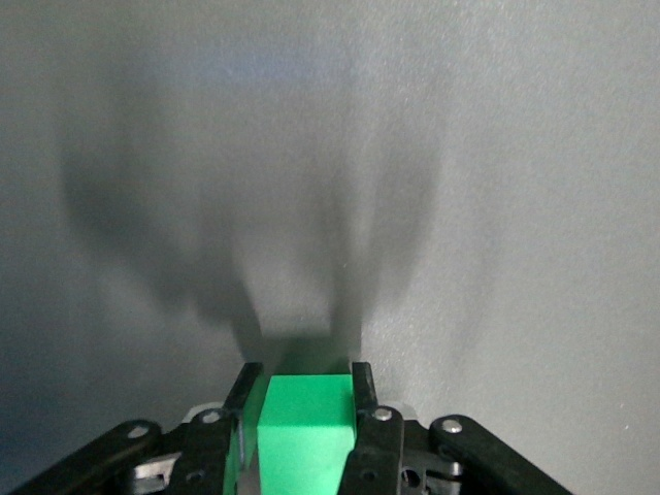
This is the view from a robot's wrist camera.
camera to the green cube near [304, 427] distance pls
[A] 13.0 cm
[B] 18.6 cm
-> [A]
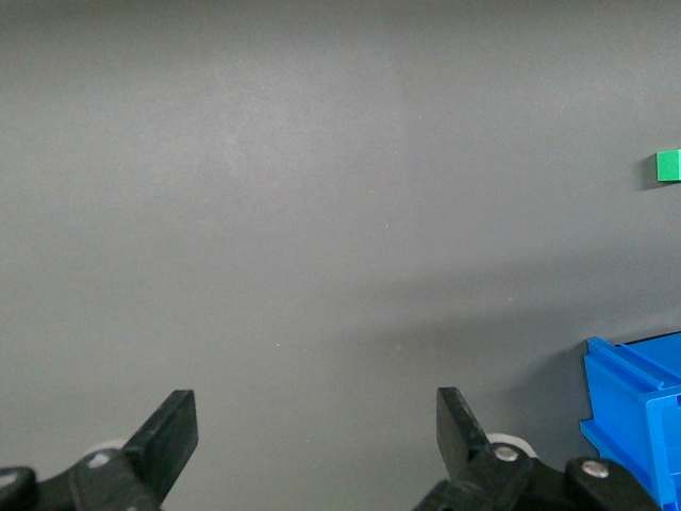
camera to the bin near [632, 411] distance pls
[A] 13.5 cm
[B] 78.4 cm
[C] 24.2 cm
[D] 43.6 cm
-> [D]
